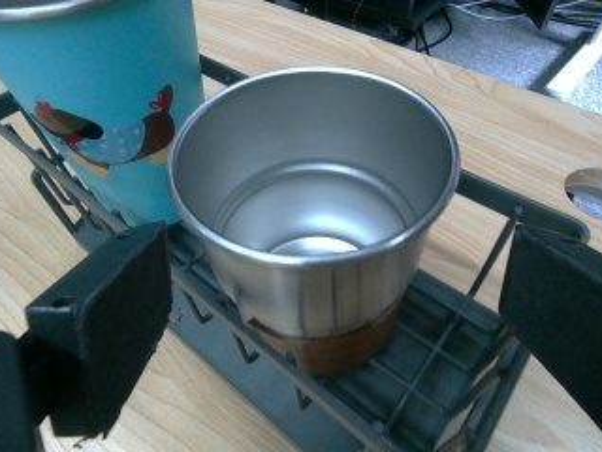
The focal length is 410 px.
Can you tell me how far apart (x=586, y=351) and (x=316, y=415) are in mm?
127

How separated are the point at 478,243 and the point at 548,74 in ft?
4.940

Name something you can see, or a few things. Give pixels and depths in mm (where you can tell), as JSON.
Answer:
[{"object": "shorter steel cup", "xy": [316, 202], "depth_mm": 179}, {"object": "dark wire rack", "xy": [452, 371]}, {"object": "tall teal cup", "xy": [98, 93], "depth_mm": 134}]

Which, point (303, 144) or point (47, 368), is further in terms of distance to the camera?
point (303, 144)

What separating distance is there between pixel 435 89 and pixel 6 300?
34.6 centimetres

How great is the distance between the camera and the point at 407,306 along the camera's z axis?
0.595 feet

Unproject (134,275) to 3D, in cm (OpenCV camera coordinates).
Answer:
(-3.0, 0.9, 7.4)

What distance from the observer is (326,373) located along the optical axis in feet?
0.532

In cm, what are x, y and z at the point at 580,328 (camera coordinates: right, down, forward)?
(4.9, 1.8, 7.2)

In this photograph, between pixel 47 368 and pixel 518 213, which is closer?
pixel 47 368

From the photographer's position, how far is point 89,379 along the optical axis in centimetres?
6.2

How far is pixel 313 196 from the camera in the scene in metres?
0.178

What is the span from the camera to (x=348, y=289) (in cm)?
10.9

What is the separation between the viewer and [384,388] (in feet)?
0.543

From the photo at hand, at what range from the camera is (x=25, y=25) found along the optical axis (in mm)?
111

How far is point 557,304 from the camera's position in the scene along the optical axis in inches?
2.99

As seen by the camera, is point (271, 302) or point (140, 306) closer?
point (140, 306)

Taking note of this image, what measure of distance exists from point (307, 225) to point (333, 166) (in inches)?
1.13
